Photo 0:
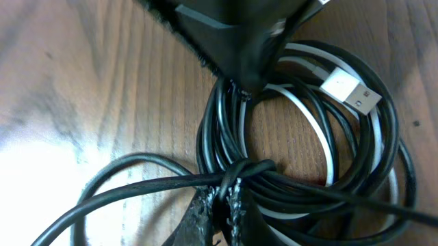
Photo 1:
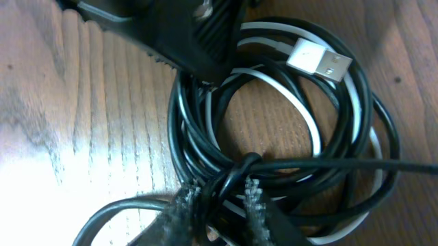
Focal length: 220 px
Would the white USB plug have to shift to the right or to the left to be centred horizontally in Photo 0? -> left
